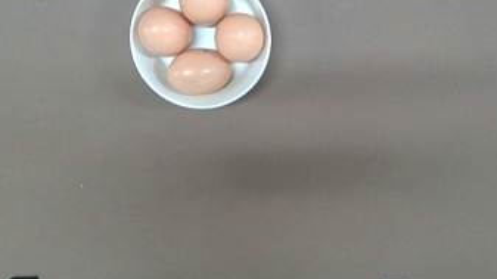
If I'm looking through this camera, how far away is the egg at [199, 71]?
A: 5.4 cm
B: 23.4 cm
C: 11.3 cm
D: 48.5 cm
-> D
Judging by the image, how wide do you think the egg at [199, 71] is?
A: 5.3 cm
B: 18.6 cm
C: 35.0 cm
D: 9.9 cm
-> A
